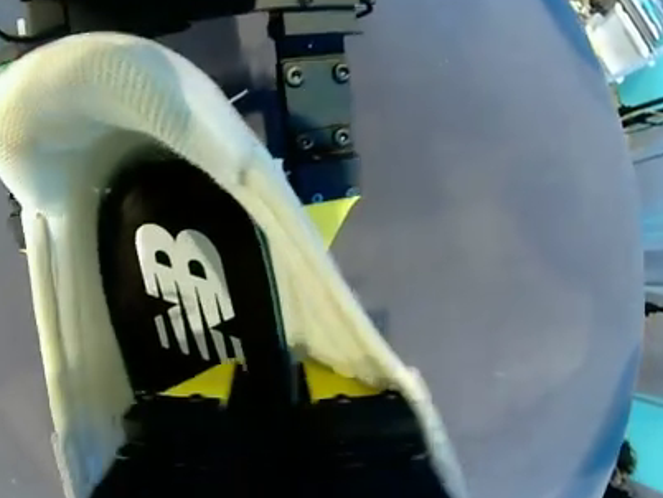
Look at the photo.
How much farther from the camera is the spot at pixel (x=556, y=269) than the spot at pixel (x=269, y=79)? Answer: ~4.6 cm
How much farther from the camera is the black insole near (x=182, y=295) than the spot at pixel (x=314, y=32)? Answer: ~2.5 cm
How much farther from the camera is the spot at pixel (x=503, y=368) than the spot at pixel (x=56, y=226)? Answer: ~12.8 cm
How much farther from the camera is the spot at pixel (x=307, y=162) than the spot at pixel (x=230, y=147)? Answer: ~3.9 cm
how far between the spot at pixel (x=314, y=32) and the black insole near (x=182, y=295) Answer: ~8.7 cm
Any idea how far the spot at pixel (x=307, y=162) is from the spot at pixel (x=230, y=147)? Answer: ~4.1 cm
